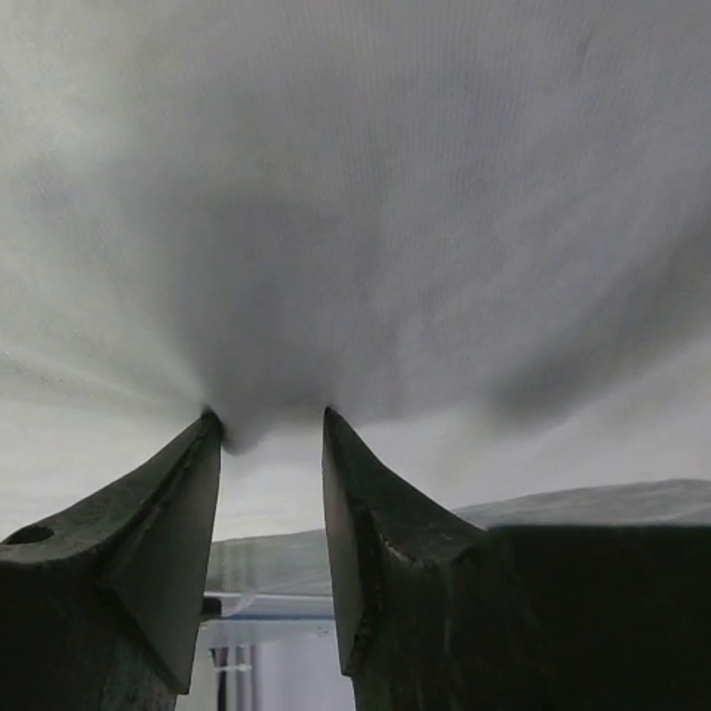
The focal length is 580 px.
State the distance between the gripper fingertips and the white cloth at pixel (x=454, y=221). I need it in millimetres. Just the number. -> 75
